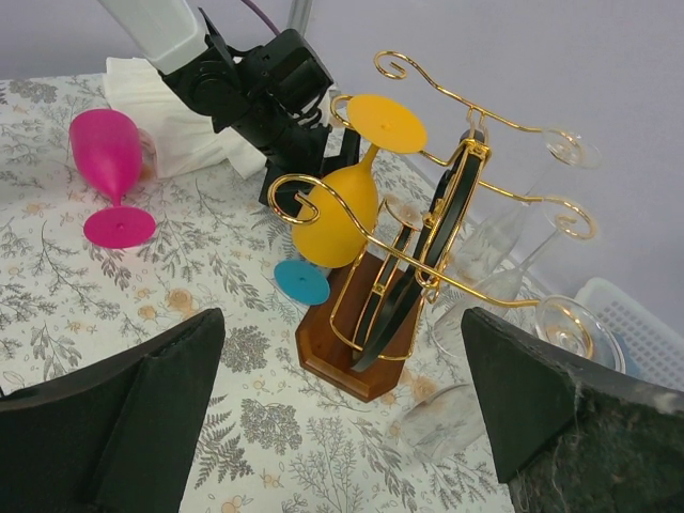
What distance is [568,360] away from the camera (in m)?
0.09

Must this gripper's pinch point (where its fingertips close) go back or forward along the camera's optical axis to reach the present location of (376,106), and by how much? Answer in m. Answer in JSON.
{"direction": "forward", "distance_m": 0.213}

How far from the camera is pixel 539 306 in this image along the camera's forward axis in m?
0.29

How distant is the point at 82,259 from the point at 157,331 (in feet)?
0.42

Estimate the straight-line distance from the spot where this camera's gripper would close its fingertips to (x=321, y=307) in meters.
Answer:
0.38

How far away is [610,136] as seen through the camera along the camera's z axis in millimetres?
597

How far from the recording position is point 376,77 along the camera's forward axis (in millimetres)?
849

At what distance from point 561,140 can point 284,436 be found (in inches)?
17.04

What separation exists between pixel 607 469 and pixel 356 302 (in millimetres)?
488

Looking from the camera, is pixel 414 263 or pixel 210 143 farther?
pixel 210 143

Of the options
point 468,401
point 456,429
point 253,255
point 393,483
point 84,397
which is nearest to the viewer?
point 84,397

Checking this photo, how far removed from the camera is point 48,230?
0.49 m

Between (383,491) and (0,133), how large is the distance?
0.66 meters

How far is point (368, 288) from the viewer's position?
57.7 cm

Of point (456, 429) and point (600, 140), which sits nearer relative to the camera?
point (456, 429)

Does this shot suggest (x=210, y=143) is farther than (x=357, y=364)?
Yes

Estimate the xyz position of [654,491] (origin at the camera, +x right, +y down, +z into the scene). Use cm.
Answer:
(4.5, 3.4, 6.1)

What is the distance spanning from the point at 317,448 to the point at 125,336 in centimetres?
23.7

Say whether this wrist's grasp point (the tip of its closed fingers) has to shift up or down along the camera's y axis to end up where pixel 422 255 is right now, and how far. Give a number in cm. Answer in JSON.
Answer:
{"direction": "up", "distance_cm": 2.2}

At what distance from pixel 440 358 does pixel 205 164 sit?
1.460 feet

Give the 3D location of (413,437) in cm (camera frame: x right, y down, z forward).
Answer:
(7.3, 19.2, 45.3)

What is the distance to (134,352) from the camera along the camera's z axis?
10.1 cm

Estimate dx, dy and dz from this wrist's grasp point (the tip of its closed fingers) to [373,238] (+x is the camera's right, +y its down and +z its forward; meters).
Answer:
(0.019, -0.034, 0.134)

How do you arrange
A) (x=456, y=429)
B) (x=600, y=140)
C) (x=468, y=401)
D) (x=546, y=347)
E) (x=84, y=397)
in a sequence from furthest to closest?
(x=600, y=140) > (x=456, y=429) > (x=468, y=401) > (x=546, y=347) > (x=84, y=397)

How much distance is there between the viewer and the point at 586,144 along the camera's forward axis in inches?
24.54

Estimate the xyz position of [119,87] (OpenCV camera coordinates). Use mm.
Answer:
(-355, -273, 648)

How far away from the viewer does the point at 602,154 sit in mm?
614
